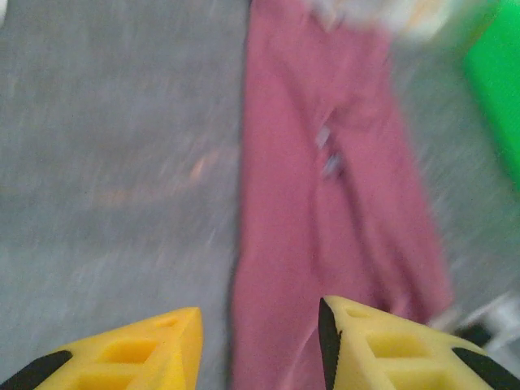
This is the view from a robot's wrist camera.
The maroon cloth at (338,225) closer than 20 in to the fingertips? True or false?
true

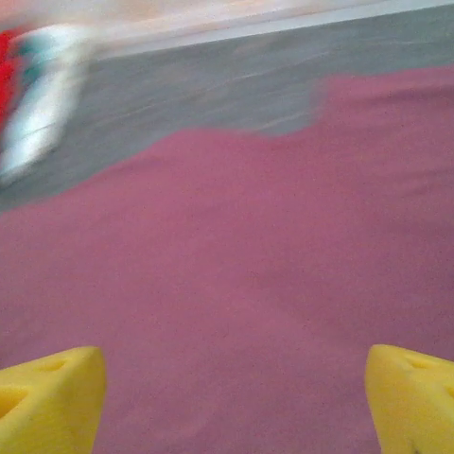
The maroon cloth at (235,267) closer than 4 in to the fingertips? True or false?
false

